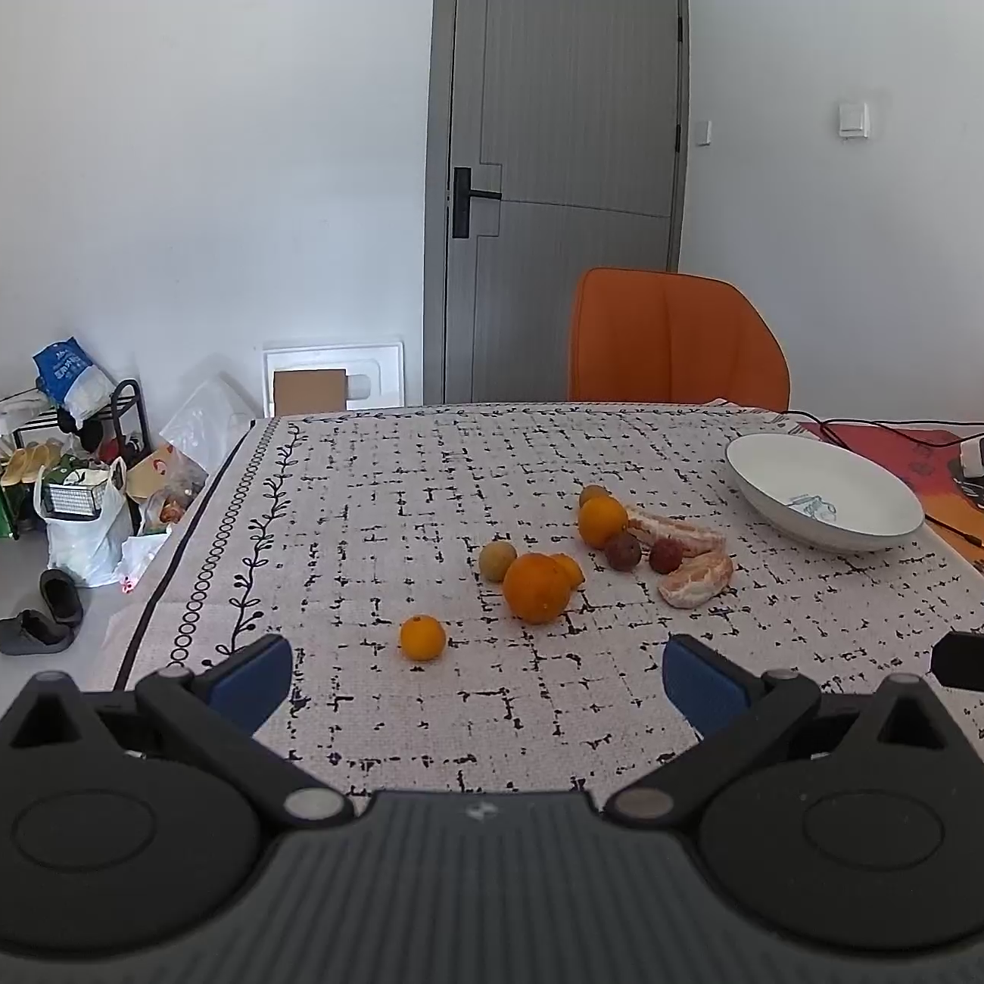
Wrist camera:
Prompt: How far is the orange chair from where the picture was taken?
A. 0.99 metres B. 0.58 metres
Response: A. 0.99 metres

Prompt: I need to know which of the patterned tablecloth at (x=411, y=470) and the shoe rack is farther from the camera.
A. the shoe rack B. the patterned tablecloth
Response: A. the shoe rack

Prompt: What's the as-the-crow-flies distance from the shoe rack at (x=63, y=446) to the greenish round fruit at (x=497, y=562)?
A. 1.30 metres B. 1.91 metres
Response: B. 1.91 metres

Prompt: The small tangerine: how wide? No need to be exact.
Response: 0.03 metres

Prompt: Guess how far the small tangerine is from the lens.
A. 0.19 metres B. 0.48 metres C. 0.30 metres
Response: C. 0.30 metres

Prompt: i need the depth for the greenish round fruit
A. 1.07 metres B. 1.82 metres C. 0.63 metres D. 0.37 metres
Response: D. 0.37 metres

